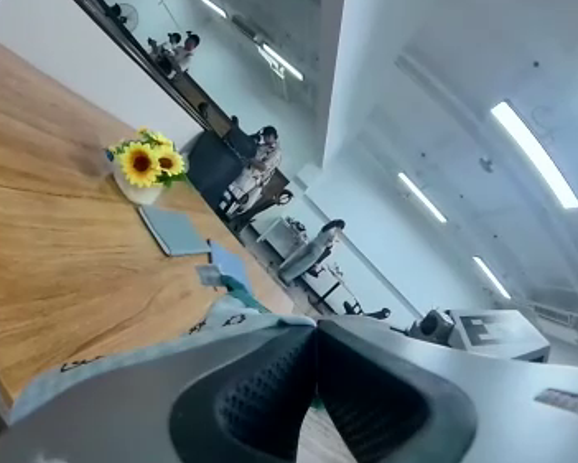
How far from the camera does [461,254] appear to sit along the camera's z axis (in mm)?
4656

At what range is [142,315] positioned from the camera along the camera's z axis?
1.201ft

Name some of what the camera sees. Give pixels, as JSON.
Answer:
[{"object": "teal fabric", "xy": [224, 313]}]

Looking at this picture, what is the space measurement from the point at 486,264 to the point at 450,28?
170.53 inches

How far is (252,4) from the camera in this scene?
11.782ft

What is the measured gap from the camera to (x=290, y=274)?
478.1 cm

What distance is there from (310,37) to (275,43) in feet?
4.126

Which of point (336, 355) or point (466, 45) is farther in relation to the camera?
point (466, 45)

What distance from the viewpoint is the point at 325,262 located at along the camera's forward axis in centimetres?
504.1

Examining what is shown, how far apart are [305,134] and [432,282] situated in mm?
4190

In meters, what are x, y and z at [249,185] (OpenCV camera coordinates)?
(-0.539, -0.615, 3.306)

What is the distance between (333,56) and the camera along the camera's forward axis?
1792mm

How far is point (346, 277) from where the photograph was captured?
16.453 feet

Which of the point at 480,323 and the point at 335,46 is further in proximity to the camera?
the point at 335,46

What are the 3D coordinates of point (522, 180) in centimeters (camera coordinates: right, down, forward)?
(297.0, -57.3, 232.6)

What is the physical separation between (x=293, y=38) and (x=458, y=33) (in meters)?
2.995

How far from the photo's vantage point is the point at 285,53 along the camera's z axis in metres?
4.215

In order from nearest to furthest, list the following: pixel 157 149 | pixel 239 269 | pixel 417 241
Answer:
pixel 157 149, pixel 239 269, pixel 417 241
